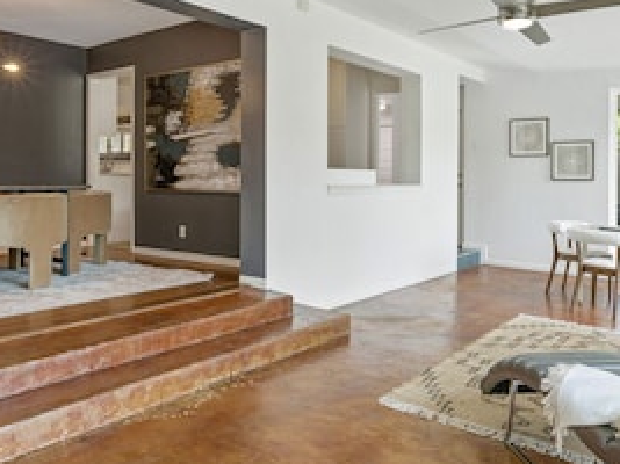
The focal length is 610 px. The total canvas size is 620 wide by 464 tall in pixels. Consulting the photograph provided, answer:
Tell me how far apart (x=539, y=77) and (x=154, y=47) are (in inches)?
200

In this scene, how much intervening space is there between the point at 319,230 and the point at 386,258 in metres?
1.30

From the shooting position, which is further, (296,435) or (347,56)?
(347,56)

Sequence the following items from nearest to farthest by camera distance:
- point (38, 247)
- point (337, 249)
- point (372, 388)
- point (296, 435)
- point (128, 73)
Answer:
point (296, 435) → point (372, 388) → point (38, 247) → point (337, 249) → point (128, 73)

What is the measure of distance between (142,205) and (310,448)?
432 cm

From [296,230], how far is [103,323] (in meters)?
1.84

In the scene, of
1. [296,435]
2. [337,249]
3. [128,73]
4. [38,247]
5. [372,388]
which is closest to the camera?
[296,435]

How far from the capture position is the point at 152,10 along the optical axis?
5320mm

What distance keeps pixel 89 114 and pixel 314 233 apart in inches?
139

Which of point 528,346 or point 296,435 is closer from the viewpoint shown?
point 296,435

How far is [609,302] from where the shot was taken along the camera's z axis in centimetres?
593

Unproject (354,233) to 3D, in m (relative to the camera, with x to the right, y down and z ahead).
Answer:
(0.40, -0.01, 5.68)

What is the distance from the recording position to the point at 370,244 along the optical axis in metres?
5.95

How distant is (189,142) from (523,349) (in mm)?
3583

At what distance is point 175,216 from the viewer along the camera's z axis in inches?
243

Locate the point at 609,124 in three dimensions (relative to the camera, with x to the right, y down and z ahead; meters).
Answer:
(3.70, -1.37, 7.56)

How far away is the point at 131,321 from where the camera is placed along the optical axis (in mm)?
3599

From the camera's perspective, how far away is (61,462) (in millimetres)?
2493

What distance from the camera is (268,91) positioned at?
4.46m

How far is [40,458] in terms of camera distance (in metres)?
2.52

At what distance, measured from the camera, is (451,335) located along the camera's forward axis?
4698 millimetres

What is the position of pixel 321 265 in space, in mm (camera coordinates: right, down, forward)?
(86, 265, 5254)

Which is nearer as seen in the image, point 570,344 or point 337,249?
point 570,344
